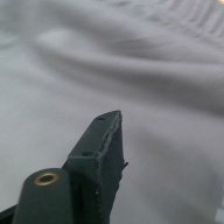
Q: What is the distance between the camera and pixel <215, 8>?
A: About 171 millimeters.
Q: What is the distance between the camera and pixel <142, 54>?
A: About 158 millimeters.
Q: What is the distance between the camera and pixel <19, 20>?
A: About 185 millimeters.
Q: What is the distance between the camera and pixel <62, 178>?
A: About 68 millimeters.
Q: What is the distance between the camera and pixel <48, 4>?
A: About 182 millimeters.
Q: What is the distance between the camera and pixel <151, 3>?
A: About 179 millimeters.
